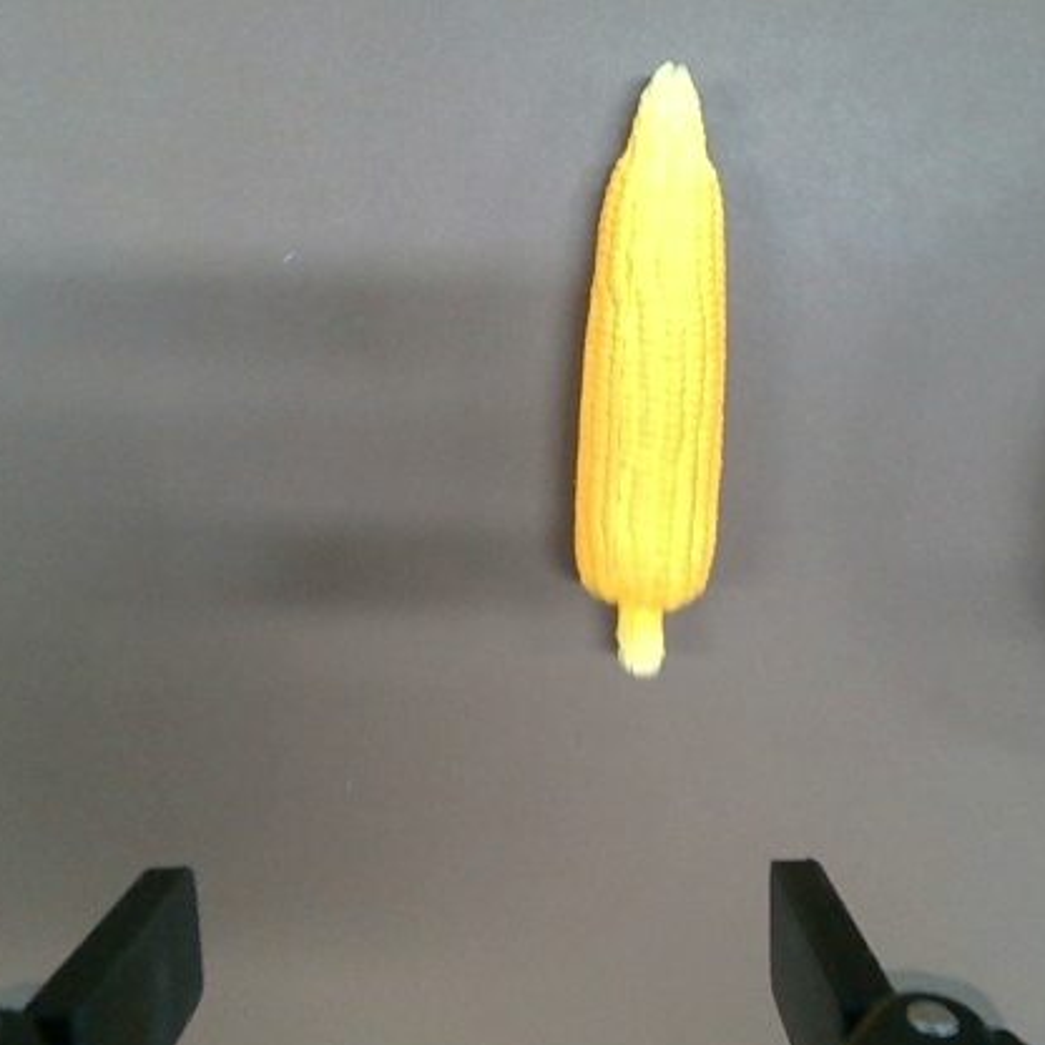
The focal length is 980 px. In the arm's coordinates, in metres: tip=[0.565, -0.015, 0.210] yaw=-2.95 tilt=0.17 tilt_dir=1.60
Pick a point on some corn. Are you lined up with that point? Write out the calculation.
Corn: pixel (654, 342)
Going straight down, the gripper lands at: (531, 524)
Offset right in the image ≈ 0.041 m
Offset up in the image ≈ 0.070 m
Image right, in the arm's axes = (cos(yaw), sin(yaw)) = (cos(-2.95), sin(-2.95)) = (-0.982, -0.190)
Image up, in the arm's axes = (-sin(yaw), cos(yaw)) = (0.190, -0.982)
Move = offset right × image right + offset up × image up = 0.041 × (-0.982, -0.190) + 0.070 × (0.190, -0.982) = (-0.027, -0.077) m
Target = tip + move = (0.565, -0.015) + (-0.027, -0.077) = (0.538, -0.092) m
Distance to move = √((-0.027)² + (-0.077)²) = 0.082 m
Lined up (within 0.02 m)? 0.082 ≥ 0.02, so no
